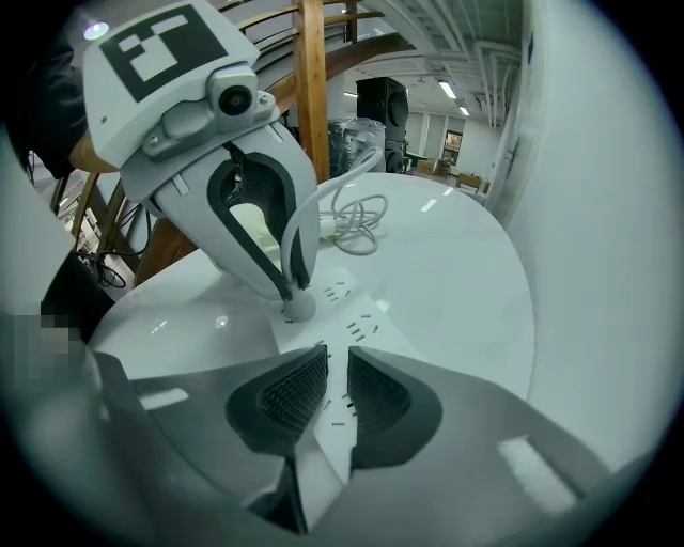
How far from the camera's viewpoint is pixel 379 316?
0.444ft

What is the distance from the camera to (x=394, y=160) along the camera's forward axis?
2060mm

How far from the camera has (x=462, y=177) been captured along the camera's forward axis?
2.985 m

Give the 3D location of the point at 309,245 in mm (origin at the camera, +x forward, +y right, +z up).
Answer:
(110, -21, 18)

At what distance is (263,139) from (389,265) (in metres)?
0.198

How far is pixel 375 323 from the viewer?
132mm

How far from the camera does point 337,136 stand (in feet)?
3.839

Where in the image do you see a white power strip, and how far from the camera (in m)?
(357, 311), 0.138 m

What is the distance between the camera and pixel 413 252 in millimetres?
240

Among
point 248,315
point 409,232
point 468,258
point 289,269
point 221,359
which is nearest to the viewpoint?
point 289,269

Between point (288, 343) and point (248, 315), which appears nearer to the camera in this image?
point (288, 343)

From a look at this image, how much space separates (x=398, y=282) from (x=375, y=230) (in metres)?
0.129

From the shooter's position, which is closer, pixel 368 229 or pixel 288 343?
pixel 288 343

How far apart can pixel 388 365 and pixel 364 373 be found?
0.018 meters

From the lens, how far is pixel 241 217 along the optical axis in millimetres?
221

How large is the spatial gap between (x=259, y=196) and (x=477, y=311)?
26.0cm

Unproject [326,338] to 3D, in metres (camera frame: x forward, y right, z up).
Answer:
(0.125, -0.011, -0.055)

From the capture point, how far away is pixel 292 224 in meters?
0.097
